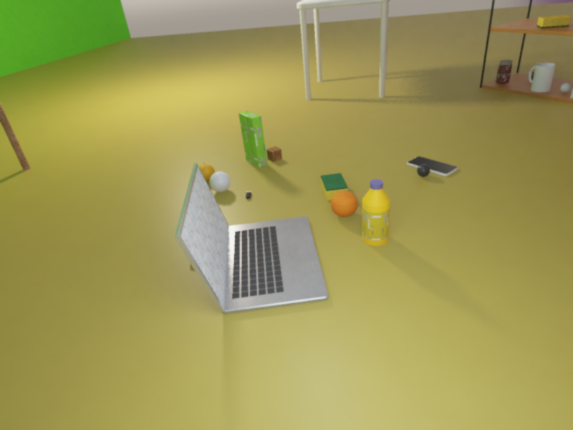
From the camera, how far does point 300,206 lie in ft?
3.894

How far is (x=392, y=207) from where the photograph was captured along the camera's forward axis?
1.133m

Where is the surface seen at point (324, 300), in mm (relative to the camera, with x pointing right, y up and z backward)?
(80, -178, -839)

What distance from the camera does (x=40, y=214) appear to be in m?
1.308

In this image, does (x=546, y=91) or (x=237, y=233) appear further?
(x=546, y=91)

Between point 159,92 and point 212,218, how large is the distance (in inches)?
77.73

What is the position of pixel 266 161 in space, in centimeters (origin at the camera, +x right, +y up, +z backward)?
(-7.4, 19.4, -146.5)

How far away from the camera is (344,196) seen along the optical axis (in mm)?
1080

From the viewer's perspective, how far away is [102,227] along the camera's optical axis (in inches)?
47.12

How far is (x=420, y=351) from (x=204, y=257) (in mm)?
446

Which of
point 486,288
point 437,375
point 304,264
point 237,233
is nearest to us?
point 437,375

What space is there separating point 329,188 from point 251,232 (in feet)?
0.903

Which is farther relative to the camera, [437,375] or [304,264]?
[304,264]

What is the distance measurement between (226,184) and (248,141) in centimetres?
23.8

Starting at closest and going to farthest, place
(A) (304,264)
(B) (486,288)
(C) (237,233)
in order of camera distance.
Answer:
1. (B) (486,288)
2. (A) (304,264)
3. (C) (237,233)

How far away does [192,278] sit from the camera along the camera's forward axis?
950 millimetres

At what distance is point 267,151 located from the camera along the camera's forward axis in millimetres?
1492

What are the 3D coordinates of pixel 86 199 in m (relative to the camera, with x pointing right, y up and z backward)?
(-0.680, 0.052, -1.370)

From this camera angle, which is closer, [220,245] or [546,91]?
[220,245]

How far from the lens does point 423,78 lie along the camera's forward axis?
2288 mm

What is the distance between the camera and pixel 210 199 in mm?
1013

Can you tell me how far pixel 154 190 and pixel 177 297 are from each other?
584mm

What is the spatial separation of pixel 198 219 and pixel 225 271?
0.143 meters
